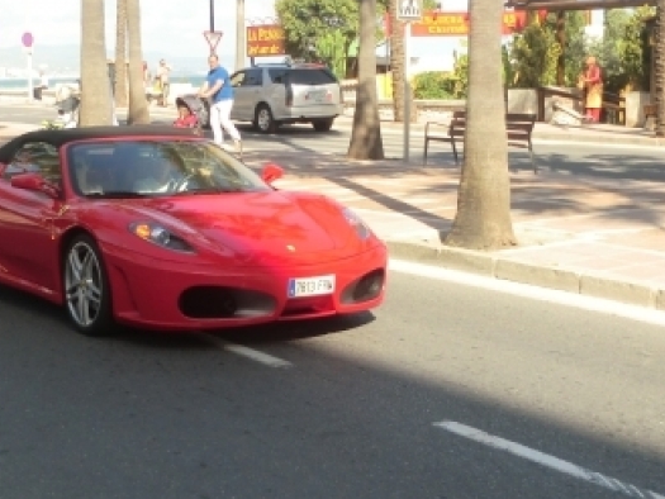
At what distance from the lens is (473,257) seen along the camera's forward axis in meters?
11.9

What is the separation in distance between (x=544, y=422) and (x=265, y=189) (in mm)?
3400

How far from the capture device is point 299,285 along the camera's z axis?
8.20m

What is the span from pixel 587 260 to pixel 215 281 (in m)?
4.42

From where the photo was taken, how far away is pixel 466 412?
6.80 metres

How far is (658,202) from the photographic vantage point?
15984mm

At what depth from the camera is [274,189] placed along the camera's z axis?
9394mm

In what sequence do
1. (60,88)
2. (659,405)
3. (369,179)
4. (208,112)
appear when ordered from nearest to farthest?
(659,405) → (369,179) → (208,112) → (60,88)

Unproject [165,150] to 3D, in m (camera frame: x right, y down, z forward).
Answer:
(-1.20, -0.71, 9.58)

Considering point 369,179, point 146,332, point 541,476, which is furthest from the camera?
point 369,179

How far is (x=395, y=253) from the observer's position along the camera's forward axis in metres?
12.8

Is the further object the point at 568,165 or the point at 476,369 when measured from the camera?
the point at 568,165

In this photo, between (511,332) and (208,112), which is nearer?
(511,332)

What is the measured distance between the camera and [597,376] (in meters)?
7.64

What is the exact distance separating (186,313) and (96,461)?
2.27 meters

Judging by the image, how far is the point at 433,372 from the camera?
7.69 meters

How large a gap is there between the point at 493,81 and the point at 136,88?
19.2m

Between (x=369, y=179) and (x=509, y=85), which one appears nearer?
(x=369, y=179)

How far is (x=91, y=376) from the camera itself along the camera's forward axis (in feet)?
24.9

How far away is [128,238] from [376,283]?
5.47ft

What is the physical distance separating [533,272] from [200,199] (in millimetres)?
3459

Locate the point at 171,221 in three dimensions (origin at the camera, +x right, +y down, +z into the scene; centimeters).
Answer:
(-100, -18, 829)

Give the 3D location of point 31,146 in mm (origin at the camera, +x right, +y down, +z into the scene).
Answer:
(-2249, -770, 9956)
